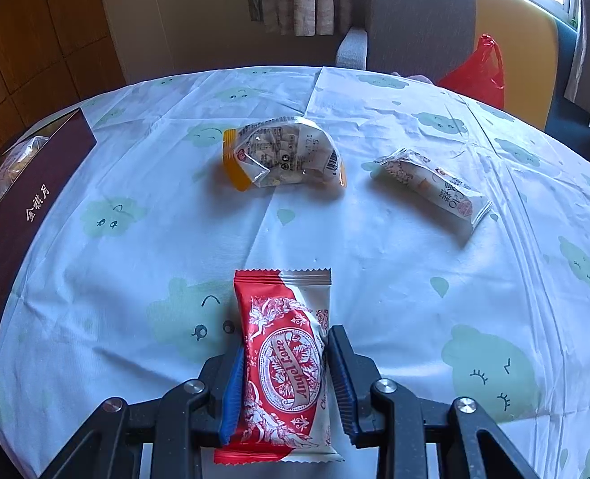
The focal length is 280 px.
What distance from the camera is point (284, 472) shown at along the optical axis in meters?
0.079

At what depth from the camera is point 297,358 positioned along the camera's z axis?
9.9 centimetres

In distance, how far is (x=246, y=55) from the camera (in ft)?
3.668

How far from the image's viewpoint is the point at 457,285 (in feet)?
0.435

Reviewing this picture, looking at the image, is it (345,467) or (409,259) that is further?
(409,259)

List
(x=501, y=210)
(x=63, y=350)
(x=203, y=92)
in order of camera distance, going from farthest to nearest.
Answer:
(x=203, y=92) → (x=501, y=210) → (x=63, y=350)

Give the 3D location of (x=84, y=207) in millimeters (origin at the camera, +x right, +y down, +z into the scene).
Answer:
(-179, -31, 185)

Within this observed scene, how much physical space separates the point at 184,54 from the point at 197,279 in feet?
5.046

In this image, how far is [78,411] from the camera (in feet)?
0.283

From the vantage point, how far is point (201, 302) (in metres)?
0.130

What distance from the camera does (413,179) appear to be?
0.578 ft

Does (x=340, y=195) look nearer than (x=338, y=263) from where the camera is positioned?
No

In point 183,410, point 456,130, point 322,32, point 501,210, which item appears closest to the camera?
point 183,410

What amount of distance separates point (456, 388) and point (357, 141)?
196 mm

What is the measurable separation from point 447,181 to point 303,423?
0.165m

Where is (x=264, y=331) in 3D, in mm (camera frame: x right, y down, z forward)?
(-12, 36, 104)

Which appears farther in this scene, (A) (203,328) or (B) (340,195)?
(B) (340,195)

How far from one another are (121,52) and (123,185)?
1.725 metres

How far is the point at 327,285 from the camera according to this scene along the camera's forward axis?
12.0 cm

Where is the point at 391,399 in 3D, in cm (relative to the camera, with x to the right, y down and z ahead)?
(2.8, 4.6, 6.7)

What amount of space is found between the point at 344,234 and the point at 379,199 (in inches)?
1.62

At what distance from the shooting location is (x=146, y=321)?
122mm

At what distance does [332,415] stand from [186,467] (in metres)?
0.069
